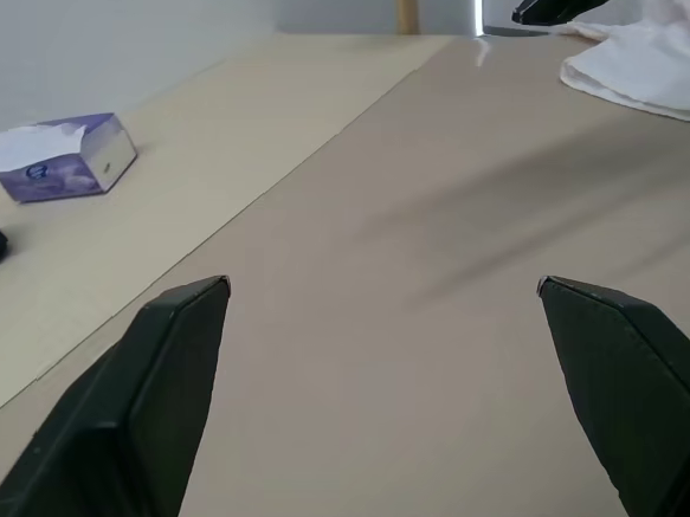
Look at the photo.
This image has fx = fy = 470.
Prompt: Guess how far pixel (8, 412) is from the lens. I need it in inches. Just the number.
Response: 11.0

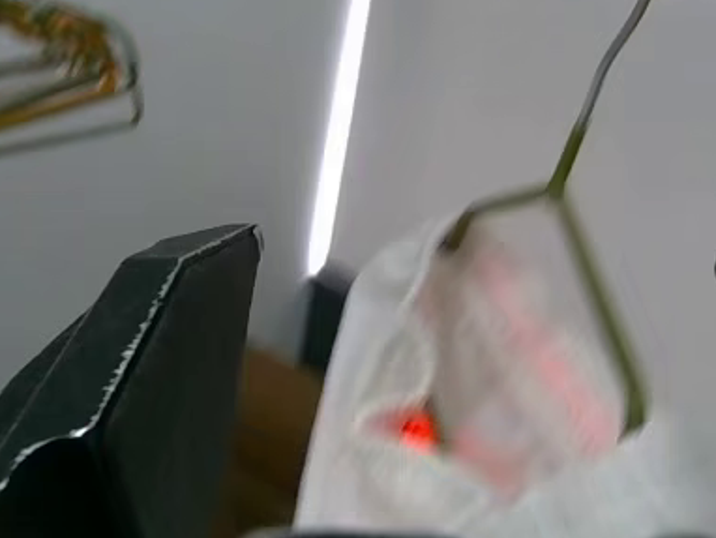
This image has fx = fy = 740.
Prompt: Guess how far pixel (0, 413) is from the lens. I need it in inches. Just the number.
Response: 2.6

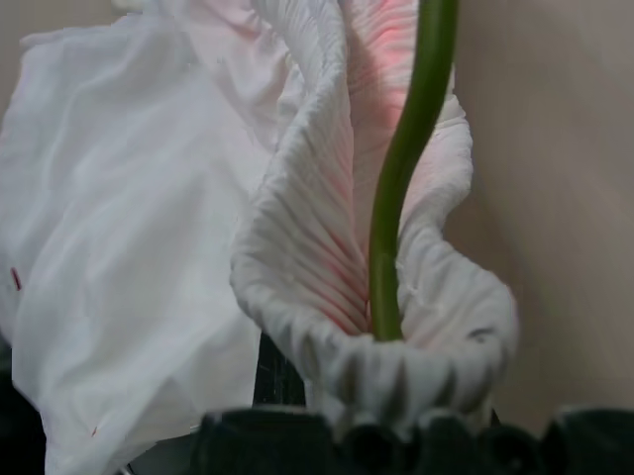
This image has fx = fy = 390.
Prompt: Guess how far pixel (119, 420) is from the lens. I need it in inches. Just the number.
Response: 6.2

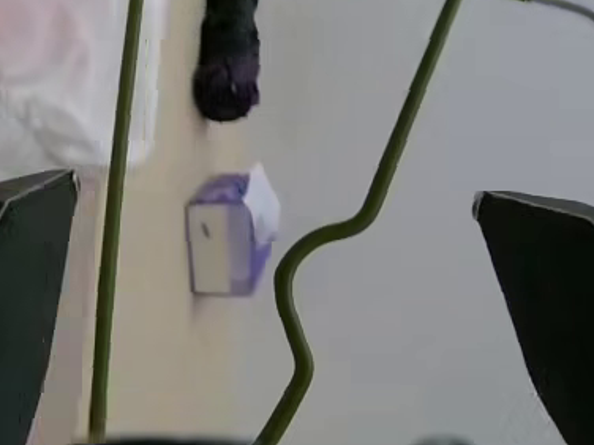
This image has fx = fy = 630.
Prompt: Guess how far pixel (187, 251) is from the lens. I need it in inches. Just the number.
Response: 21.5

